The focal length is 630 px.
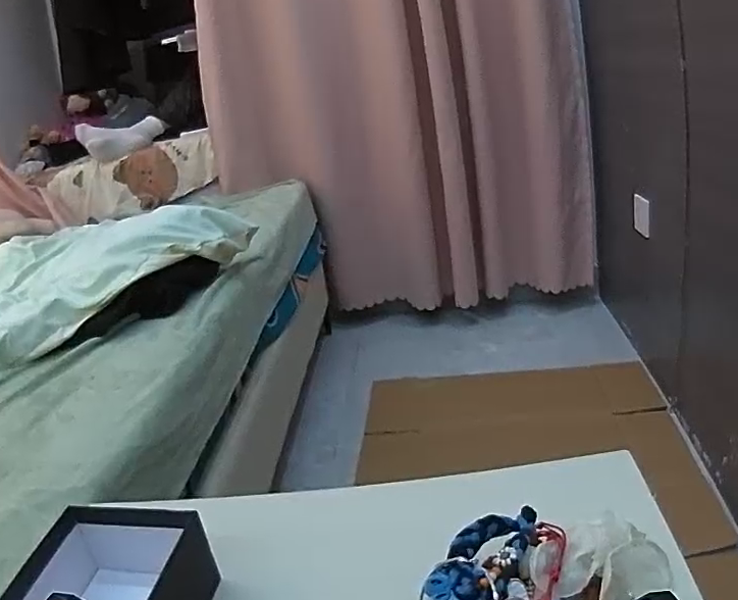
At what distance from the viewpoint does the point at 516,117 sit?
5.419 ft

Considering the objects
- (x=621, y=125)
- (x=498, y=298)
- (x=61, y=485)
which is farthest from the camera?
(x=498, y=298)

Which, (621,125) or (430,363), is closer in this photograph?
(621,125)

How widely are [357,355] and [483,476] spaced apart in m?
1.301

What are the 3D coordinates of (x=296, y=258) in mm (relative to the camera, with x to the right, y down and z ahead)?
(-168, -98, 1464)

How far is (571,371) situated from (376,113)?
0.853 metres

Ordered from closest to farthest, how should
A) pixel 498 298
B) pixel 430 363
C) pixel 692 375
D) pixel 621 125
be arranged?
pixel 692 375
pixel 621 125
pixel 430 363
pixel 498 298

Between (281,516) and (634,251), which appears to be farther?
(634,251)

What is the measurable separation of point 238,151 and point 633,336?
1.209 meters

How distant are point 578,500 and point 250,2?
1664 mm

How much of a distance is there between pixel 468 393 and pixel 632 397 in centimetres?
38.6

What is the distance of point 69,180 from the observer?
1919 millimetres

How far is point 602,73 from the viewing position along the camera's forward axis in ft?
5.003

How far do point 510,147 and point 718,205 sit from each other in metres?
0.793

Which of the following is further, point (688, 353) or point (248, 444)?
point (688, 353)

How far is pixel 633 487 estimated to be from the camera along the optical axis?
0.399 m

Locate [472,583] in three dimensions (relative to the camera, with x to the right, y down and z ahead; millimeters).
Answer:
(54, 143, 296)

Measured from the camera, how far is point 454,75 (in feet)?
5.285

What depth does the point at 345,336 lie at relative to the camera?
6.140ft

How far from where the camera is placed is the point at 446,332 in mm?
1799

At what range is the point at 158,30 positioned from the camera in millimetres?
2499

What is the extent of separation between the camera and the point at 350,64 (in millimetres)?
1662

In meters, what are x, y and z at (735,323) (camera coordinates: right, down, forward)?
(0.607, 0.015, 0.920)
